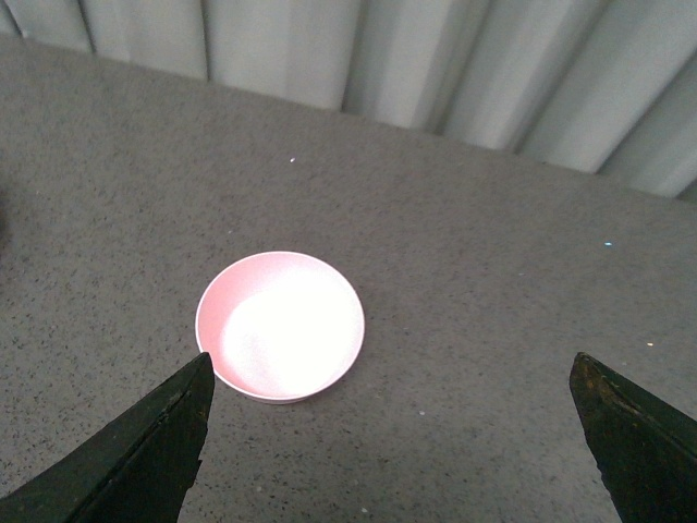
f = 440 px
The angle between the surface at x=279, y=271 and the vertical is 21°.
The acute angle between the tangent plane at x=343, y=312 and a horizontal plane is 67°.
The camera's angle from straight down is 38°.
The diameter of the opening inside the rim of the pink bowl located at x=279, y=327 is 11.3 centimeters.
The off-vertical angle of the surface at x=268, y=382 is 86°.
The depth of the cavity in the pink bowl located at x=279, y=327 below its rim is 4.2 centimeters.
